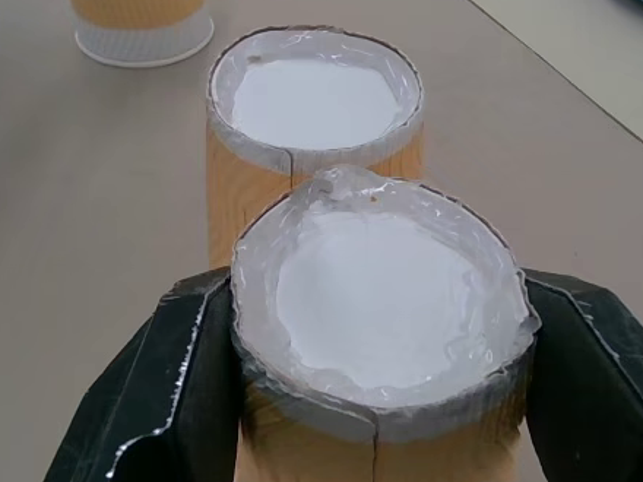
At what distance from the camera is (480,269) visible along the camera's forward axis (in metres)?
0.092

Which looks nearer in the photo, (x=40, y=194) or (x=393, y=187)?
(x=393, y=187)

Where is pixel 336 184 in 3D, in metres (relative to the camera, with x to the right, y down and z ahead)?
(0.003, -0.010, 0.106)

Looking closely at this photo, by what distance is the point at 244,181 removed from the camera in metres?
0.124

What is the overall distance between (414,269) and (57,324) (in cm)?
13.6

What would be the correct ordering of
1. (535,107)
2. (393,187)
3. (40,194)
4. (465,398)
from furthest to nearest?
(535,107)
(40,194)
(393,187)
(465,398)

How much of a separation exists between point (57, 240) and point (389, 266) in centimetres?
15.8

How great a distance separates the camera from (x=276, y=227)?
0.328ft

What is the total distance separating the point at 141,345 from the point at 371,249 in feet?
0.136

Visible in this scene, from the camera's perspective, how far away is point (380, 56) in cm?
14.0

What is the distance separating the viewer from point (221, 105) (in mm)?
126

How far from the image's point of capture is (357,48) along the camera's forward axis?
0.142 m

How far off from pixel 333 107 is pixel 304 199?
0.032m

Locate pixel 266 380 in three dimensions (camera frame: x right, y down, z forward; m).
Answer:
(-0.007, 0.018, 0.077)

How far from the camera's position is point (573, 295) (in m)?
0.079

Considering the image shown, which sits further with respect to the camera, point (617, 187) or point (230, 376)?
point (617, 187)

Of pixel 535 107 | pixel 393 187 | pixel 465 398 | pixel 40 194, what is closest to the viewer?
pixel 465 398

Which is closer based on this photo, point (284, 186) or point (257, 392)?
point (257, 392)

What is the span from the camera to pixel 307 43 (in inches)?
5.59

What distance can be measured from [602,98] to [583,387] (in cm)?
26.4

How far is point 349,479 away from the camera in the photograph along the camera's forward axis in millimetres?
80

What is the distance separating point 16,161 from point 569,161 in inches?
9.31

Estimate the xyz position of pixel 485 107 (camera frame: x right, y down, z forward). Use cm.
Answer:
(8.0, -6.6, 28.4)
